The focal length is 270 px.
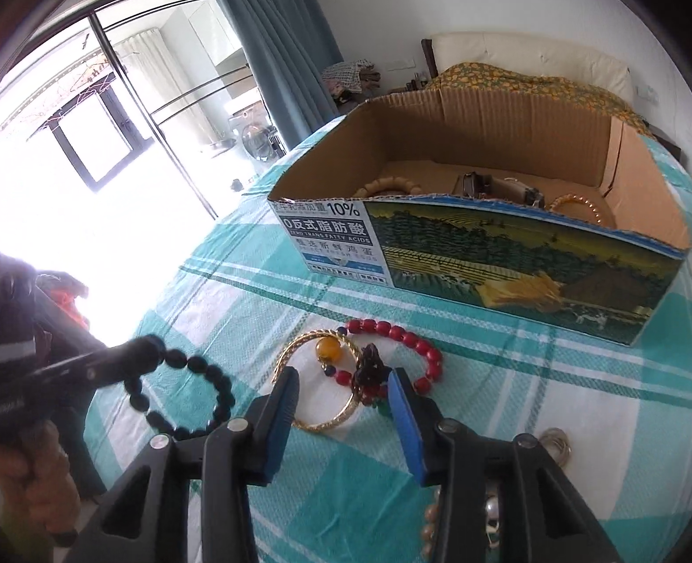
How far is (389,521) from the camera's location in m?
0.097

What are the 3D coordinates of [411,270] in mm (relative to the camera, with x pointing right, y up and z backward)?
(42, 8, -171)

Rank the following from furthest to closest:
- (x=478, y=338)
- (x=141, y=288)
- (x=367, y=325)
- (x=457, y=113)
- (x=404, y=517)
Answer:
(x=141, y=288) > (x=457, y=113) > (x=367, y=325) > (x=478, y=338) > (x=404, y=517)

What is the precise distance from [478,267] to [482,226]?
0.100 ft

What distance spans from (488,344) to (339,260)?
0.400ft

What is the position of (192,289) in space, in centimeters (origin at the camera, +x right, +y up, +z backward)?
(-19.4, -0.7, -30.5)

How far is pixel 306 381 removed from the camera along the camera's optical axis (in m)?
0.172

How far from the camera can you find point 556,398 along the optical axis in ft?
0.351

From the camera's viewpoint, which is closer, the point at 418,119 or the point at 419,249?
the point at 419,249

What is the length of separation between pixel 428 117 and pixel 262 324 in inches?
10.85

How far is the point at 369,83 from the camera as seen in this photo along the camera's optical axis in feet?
6.080

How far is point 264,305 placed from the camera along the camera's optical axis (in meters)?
0.236

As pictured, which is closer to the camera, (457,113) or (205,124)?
(457,113)

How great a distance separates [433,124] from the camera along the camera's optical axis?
25.8 cm

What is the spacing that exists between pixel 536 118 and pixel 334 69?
238.2 cm

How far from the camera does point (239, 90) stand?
197.2cm

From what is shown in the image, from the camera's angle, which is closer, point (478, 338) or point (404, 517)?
point (404, 517)

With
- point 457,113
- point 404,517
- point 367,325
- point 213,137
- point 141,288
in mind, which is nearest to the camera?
point 404,517

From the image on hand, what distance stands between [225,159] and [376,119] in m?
2.836

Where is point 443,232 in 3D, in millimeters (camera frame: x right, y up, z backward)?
(50, 26, -132)

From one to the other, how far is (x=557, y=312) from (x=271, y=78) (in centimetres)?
183.3

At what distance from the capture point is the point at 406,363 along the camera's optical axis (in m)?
0.158

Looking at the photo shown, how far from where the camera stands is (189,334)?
0.247 m
